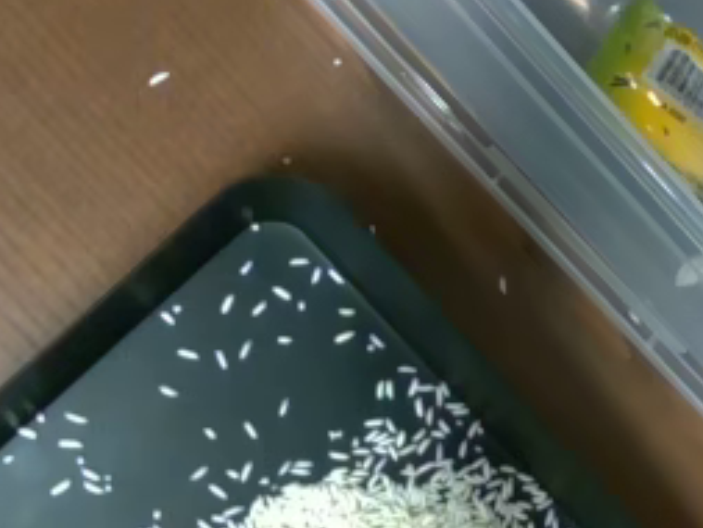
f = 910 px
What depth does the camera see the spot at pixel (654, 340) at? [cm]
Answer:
32.8 centimetres
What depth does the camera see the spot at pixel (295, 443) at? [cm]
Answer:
30.8 centimetres
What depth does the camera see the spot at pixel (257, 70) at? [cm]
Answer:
31.8 centimetres
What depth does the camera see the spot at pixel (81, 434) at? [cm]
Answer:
29.9 centimetres
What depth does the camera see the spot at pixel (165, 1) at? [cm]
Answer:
31.6 centimetres
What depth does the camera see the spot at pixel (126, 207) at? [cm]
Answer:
30.9 centimetres
